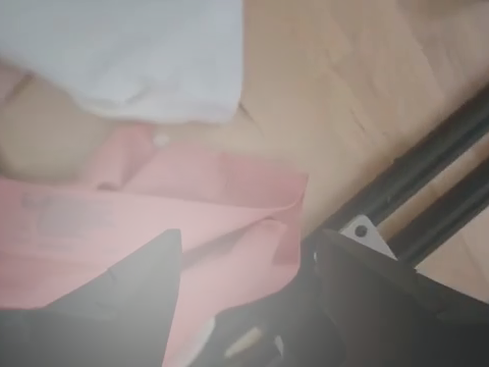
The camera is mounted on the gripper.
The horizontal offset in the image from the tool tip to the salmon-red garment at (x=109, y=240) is 7.4 cm to the left.
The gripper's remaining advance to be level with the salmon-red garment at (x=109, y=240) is 7.4 cm.
